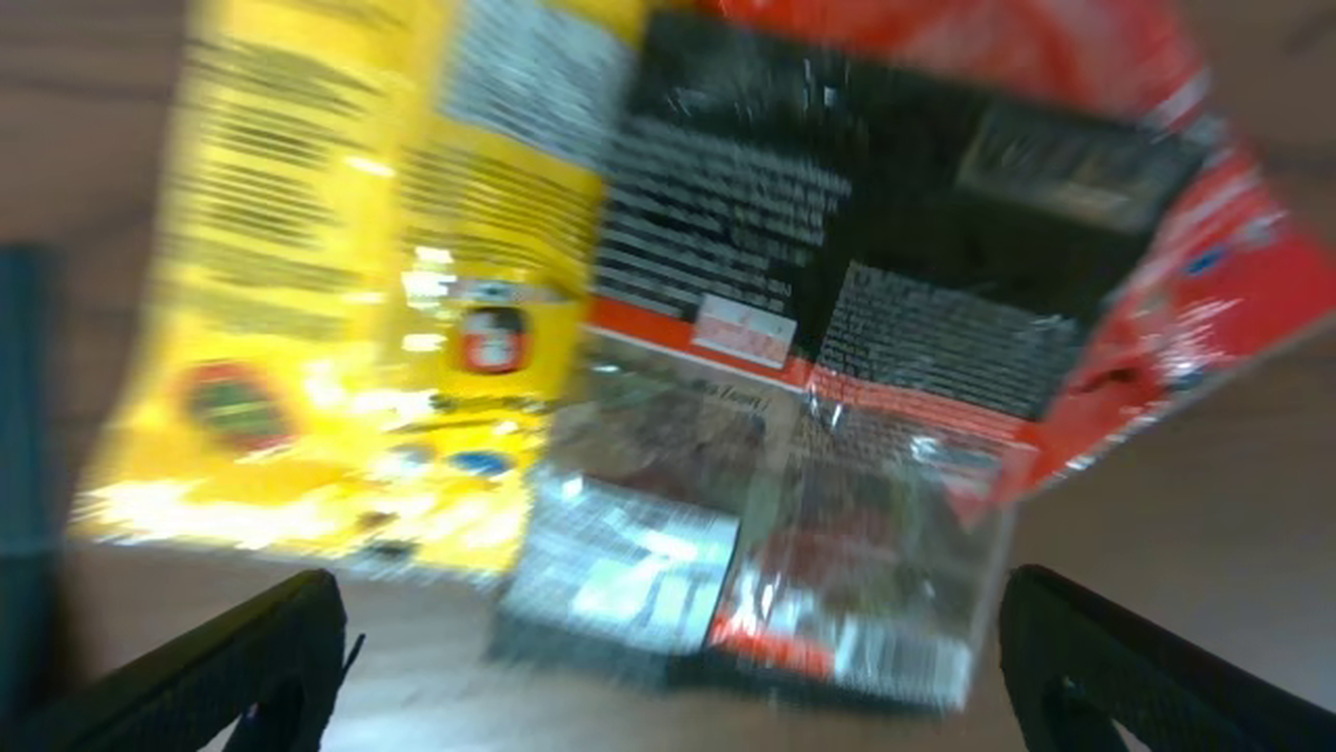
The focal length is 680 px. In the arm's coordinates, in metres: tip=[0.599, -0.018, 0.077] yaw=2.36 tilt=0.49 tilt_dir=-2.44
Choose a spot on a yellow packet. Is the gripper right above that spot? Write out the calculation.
Yellow packet: at (383, 197)
Where the gripper would land: (649, 530)
Error right in the image ≈ -0.055 m
Error up in the image ≈ 0.072 m
Image right, in the arm's axes = (cos(yaw), sin(yaw)) = (cos(2.36), sin(2.36)) = (-0.710, 0.704)
Image up, in the arm's axes = (-sin(yaw), cos(yaw)) = (-0.704, -0.710)
Move = error right × image right + error up × image up = -0.055 × (-0.710, 0.704) + 0.072 × (-0.704, -0.710) = (-0.012, -0.090) m
Target = tip + move = (0.599, -0.018) + (-0.012, -0.090) = (0.587, -0.108) m
Distance to move = √((-0.012)² + (-0.090)²) = 0.091 m
Lined up (within 0.02 m)? 0.091 ≥ 0.02, so no
